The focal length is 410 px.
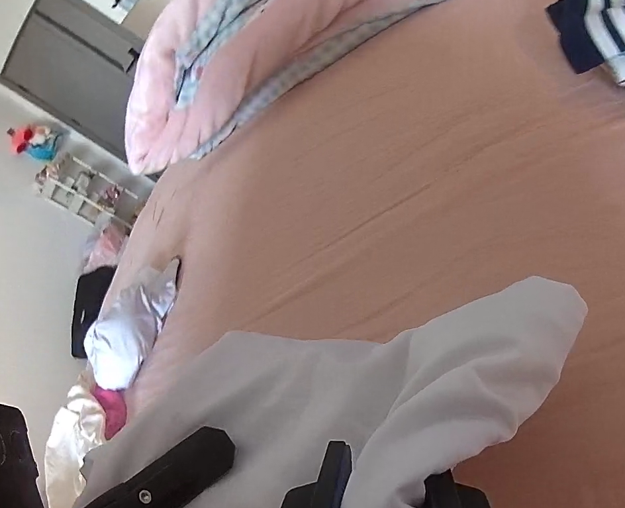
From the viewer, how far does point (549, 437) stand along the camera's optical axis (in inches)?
5.93

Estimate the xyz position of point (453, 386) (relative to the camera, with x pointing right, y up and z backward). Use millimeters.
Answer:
(34, -32, -91)

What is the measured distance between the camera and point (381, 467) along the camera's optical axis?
8.4cm

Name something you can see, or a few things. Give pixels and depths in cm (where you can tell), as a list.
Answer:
- pink quilt (283, 20): 63.8 cm
- white garment (455, 377)
- bed (620, 258): 17.2 cm

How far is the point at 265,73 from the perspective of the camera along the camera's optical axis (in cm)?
74.7

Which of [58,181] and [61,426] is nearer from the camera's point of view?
[61,426]

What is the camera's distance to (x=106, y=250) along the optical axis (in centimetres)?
219.5

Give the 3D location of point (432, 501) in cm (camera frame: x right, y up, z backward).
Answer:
(2.5, -5.4, -7.5)

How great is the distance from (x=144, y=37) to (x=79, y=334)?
63.77 inches

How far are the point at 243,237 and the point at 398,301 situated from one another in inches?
12.35

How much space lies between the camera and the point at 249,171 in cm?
68.7

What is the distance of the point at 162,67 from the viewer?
753mm

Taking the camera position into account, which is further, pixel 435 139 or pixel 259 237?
pixel 259 237

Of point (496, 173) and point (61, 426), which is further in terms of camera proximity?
point (61, 426)

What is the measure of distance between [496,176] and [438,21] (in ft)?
1.340

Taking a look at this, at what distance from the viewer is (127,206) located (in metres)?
2.636

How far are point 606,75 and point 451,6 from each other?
392 millimetres

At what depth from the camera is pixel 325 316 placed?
1.071 ft
